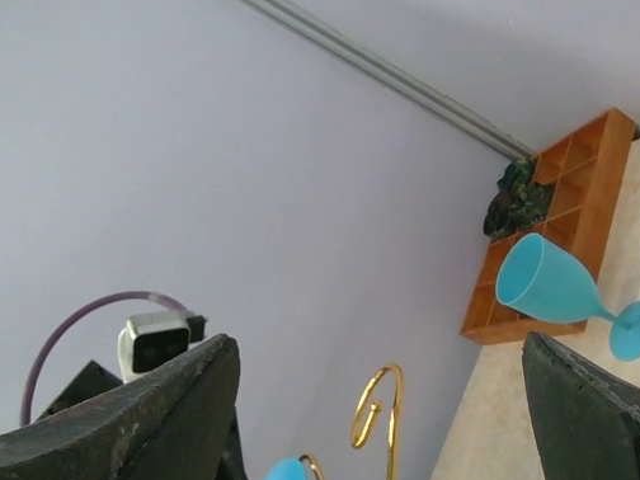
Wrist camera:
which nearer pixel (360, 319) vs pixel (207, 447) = Pixel (207, 447)
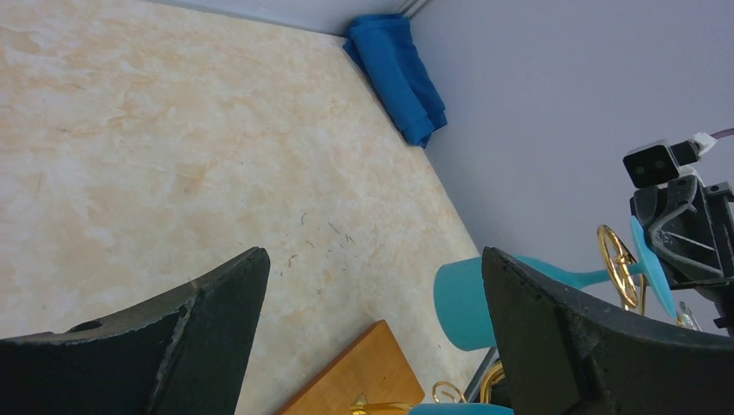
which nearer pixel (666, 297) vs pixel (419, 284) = Pixel (666, 297)
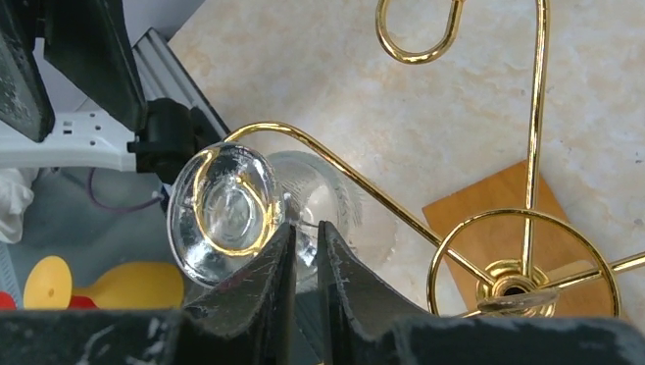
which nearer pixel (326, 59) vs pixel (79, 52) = Pixel (79, 52)
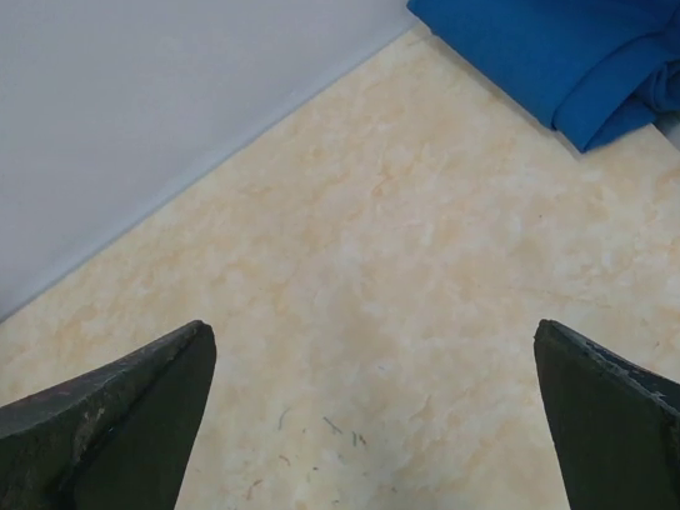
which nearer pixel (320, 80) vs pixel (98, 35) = Pixel (98, 35)
